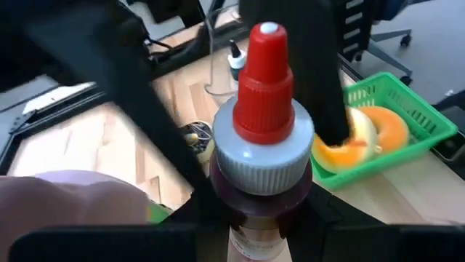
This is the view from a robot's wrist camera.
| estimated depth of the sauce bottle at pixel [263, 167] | 5 centimetres |
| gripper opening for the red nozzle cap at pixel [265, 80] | 1 centimetre |
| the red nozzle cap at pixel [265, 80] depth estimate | 5 centimetres |
